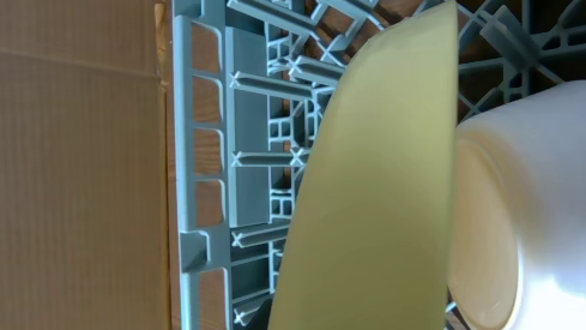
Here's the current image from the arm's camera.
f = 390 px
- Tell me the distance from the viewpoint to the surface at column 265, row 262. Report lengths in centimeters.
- 34.5 centimeters
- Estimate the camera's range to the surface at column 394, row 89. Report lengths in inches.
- 2.8 inches
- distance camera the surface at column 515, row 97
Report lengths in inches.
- 8.6 inches
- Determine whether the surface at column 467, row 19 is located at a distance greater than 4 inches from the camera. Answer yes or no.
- yes
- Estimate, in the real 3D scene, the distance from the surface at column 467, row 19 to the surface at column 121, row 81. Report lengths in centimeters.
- 37.1 centimeters
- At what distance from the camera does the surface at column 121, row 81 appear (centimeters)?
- 45.1 centimeters
